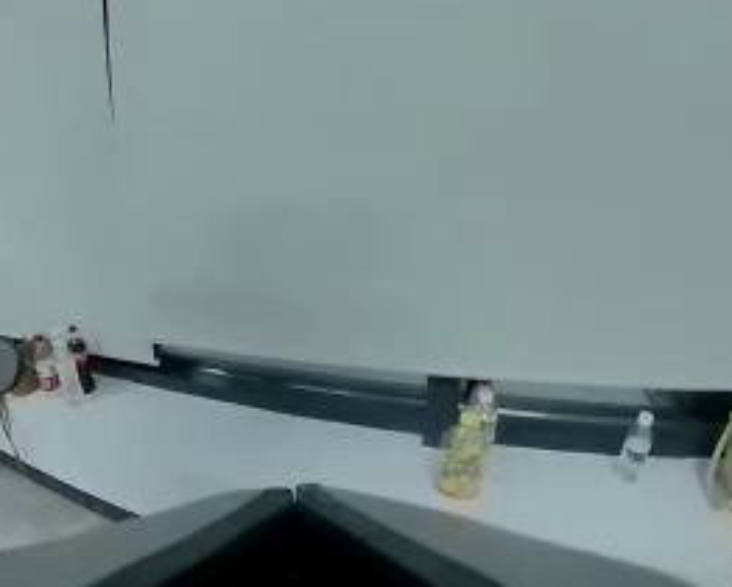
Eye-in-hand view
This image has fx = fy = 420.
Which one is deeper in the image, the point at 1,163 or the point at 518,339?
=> The point at 1,163
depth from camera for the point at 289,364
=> Approximately 51.0 inches
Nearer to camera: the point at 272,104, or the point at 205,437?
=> The point at 272,104
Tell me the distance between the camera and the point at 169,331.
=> Approximately 41.9 inches
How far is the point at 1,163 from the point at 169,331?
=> Approximately 33.7 inches
